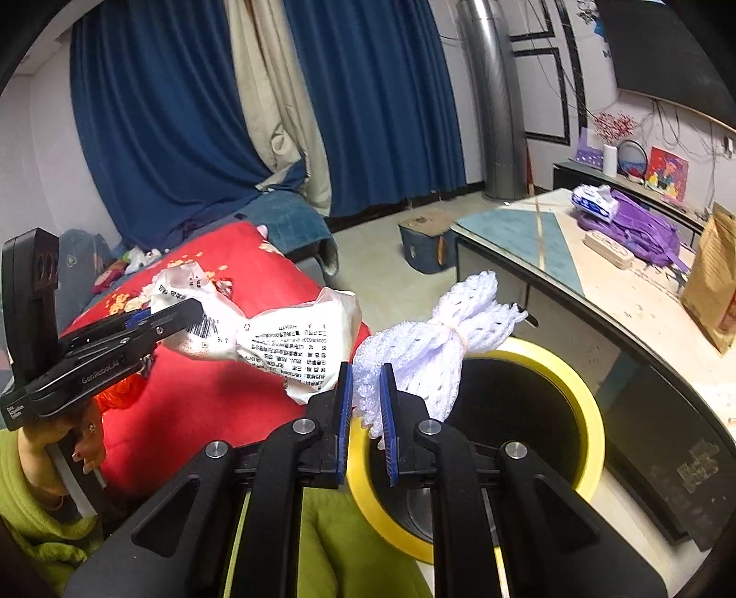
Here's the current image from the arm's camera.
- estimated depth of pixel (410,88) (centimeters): 159.0
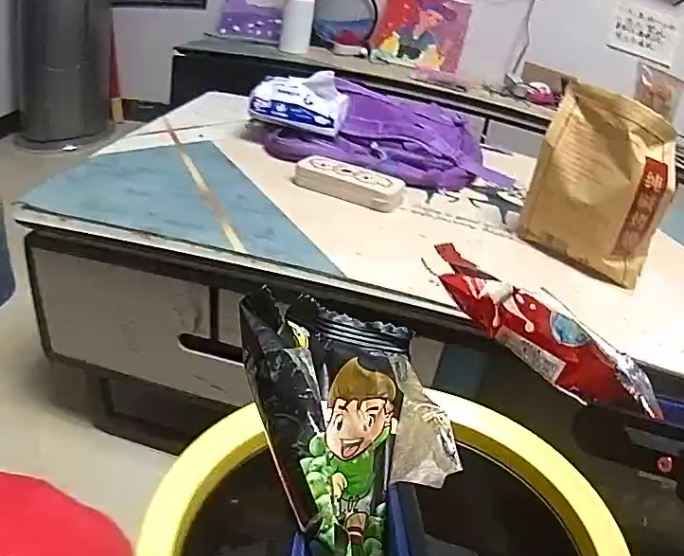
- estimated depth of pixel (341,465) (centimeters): 11.2
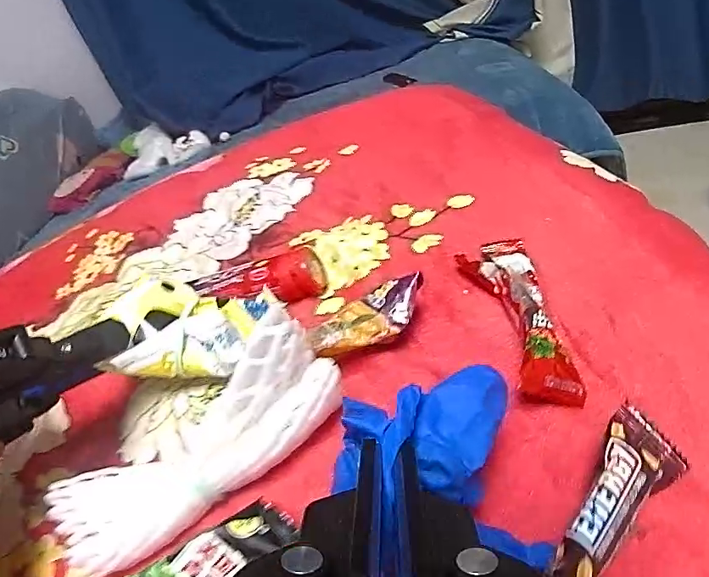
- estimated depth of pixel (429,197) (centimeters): 35.6
